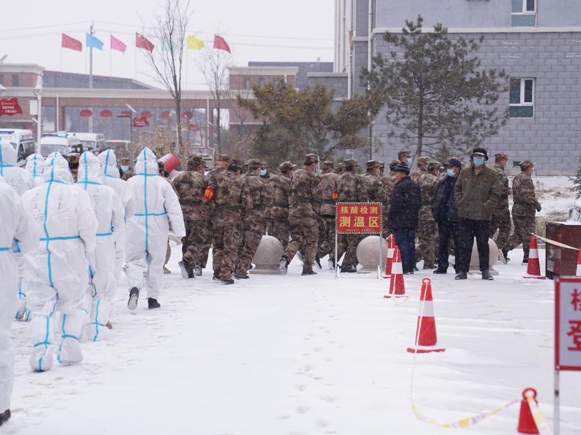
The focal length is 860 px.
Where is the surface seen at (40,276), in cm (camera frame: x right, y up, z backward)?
(-224, -53, -775)

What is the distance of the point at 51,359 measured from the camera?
767 cm

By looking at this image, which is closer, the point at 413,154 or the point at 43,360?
the point at 43,360

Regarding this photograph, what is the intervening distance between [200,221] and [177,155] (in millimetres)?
17647

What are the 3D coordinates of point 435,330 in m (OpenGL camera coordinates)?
(1.44, -1.13, -8.57)

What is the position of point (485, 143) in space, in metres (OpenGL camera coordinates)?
(7.48, 2.85, -32.98)

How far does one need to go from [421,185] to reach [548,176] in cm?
1871

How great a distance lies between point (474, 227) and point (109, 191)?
22.6ft

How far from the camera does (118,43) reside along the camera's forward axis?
62.6 m

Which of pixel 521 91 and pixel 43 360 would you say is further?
pixel 521 91

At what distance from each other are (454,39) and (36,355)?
27.1 metres

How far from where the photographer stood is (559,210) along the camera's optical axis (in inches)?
1031

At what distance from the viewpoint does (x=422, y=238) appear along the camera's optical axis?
650 inches

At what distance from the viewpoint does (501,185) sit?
54.3 feet

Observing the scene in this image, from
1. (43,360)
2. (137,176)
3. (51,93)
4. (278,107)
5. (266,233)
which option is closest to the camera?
(43,360)

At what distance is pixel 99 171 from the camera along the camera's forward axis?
9825 mm

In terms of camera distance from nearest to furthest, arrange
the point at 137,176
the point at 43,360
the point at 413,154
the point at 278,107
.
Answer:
the point at 43,360, the point at 137,176, the point at 278,107, the point at 413,154

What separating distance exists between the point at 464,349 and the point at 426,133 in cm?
2097

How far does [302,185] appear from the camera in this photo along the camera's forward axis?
51.0ft

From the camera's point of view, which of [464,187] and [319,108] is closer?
[464,187]

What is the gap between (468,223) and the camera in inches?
563

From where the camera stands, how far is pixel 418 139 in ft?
90.4

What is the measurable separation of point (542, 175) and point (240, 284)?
21978mm
